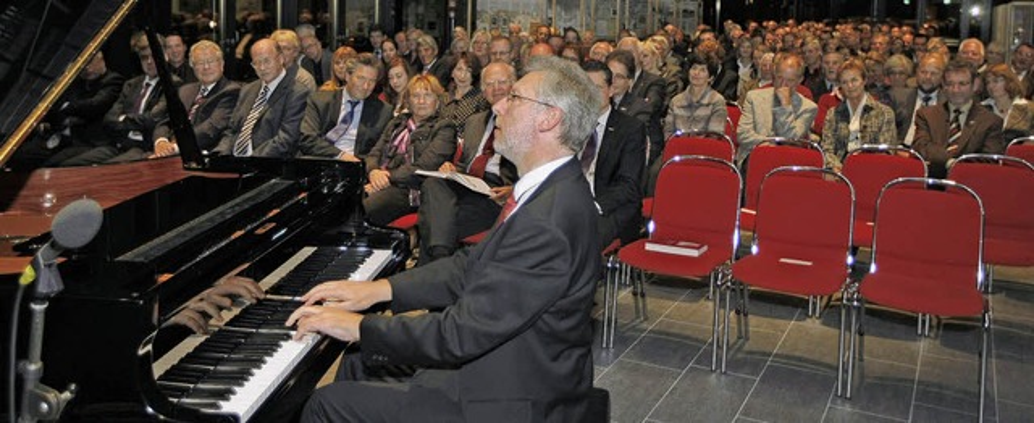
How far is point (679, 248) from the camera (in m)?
4.914
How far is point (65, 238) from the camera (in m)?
1.685
